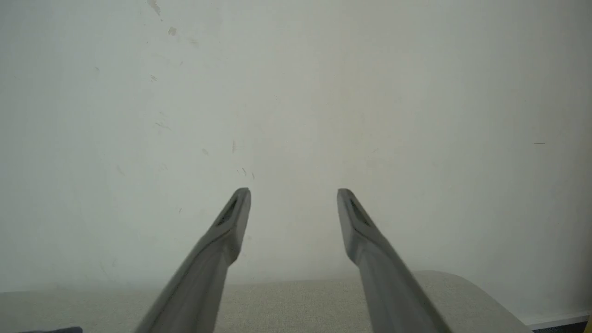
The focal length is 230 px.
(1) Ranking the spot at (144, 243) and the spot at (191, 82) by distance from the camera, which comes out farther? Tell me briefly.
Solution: The spot at (144, 243) is more distant.
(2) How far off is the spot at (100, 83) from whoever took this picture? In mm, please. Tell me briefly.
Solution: Roughly 468 millimeters from the viewpoint.
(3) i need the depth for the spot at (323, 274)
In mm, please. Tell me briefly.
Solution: Estimated at 542 millimeters.
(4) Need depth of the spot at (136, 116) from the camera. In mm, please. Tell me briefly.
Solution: Close to 479 millimeters.
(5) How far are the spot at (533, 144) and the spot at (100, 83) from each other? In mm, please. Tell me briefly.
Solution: Best guess: 941 millimeters.
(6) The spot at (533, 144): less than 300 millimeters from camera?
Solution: no
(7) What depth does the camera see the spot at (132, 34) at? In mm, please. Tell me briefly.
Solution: Roughly 448 millimeters.
